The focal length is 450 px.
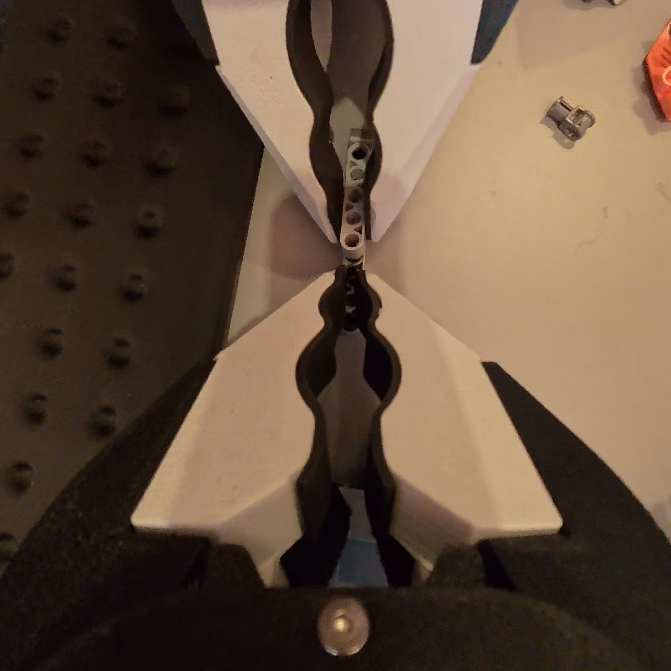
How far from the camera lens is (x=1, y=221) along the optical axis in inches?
6.03

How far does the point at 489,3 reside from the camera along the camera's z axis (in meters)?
0.089

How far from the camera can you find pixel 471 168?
0.163 m

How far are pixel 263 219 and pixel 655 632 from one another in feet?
0.503

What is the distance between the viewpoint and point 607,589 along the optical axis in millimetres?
57

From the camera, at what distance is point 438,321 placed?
160 mm

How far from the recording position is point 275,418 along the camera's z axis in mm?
82

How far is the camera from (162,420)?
8.2 centimetres

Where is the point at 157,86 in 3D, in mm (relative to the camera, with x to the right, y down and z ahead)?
(-61, -87, 153)

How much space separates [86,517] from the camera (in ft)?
0.217

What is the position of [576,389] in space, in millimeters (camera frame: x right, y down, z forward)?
(84, 18, 154)

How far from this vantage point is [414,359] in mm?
94

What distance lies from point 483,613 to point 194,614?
33 millimetres

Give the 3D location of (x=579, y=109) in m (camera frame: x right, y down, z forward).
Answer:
(0.088, -0.081, 0.154)
